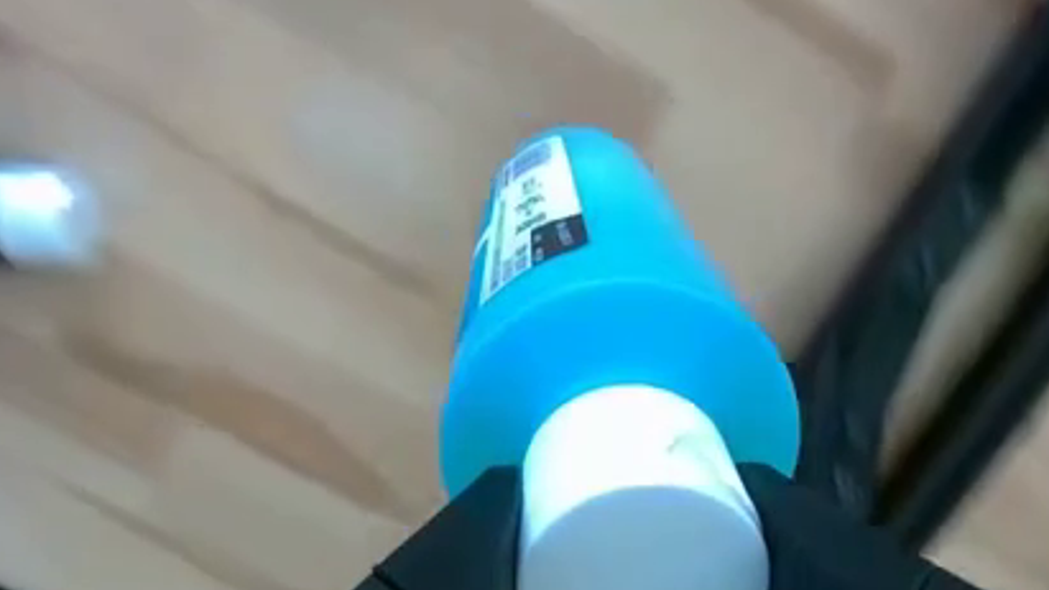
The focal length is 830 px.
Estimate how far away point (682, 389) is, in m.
0.107
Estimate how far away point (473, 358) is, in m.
0.105
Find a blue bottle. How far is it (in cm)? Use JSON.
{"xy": [618, 389], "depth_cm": 10.1}
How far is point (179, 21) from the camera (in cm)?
25.1
